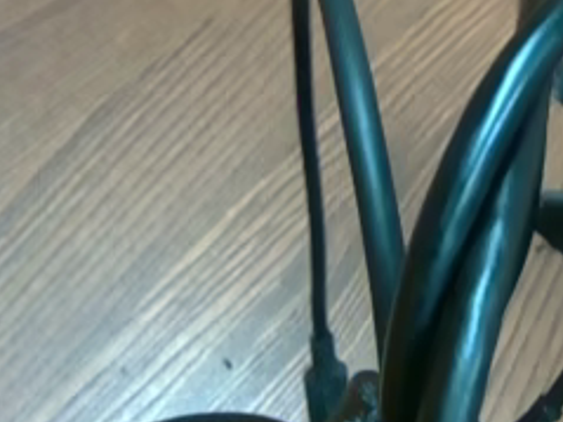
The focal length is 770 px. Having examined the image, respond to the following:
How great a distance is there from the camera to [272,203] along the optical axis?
503 millimetres

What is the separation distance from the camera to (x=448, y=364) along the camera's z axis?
0.08m

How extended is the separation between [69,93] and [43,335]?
0.17 meters

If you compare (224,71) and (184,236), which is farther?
(224,71)

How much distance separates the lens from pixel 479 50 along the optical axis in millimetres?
574

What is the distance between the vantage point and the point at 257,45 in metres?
0.57

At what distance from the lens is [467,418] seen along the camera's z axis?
0.249 ft

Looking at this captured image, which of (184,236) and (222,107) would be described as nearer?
(184,236)

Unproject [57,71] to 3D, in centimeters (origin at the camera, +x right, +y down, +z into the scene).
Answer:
(-15.0, -9.7, 55.2)

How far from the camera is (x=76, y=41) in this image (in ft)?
1.86

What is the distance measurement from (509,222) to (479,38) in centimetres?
53.4

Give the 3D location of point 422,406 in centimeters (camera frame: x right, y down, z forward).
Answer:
(1.5, 2.0, 7.9)

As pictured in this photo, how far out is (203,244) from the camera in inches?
19.24

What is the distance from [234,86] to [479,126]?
479 mm

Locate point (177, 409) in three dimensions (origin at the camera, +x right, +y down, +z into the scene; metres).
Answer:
(-0.053, 0.105, 0.439)

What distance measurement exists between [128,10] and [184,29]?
0.147 feet

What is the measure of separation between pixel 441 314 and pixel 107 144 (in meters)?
0.46

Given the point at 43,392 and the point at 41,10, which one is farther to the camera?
the point at 41,10

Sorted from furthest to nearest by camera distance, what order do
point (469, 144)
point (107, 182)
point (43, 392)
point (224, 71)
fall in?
point (224, 71)
point (107, 182)
point (43, 392)
point (469, 144)

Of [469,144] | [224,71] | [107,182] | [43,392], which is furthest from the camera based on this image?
[224,71]

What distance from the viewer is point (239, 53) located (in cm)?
56.4

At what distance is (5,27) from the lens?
0.57m

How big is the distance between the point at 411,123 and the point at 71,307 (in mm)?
249
